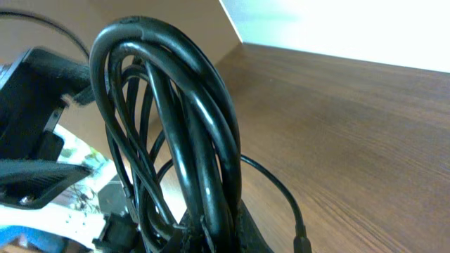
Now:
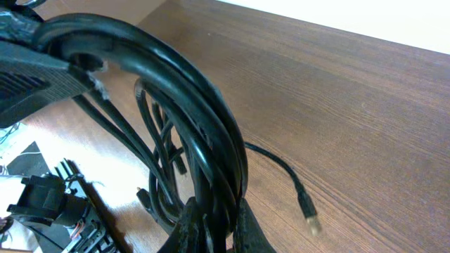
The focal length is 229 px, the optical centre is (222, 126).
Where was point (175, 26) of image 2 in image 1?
[239, 73]
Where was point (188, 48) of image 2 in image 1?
[251, 94]
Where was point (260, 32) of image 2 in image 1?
[323, 76]
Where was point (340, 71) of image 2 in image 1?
[422, 116]
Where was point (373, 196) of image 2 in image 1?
out of view
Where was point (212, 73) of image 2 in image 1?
[274, 118]
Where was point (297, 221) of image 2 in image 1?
out of view
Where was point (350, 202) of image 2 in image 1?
out of view
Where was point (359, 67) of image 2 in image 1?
[448, 111]
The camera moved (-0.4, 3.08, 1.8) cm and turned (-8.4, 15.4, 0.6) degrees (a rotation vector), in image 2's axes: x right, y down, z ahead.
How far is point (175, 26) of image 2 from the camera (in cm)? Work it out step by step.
Same point in image 1: (239, 73)
Lens distortion: small
Corrected for the turn = (239, 73) rotated by (8.4, -15.4, -0.6) degrees = (175, 35)
Disparity in y = 35 − 26 = 9 px, too small to triangulate
Depth ≈ 85.9 cm
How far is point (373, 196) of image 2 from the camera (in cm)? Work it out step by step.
Same point in image 1: out of view, so can't triangulate
Depth ≈ 38.5 cm
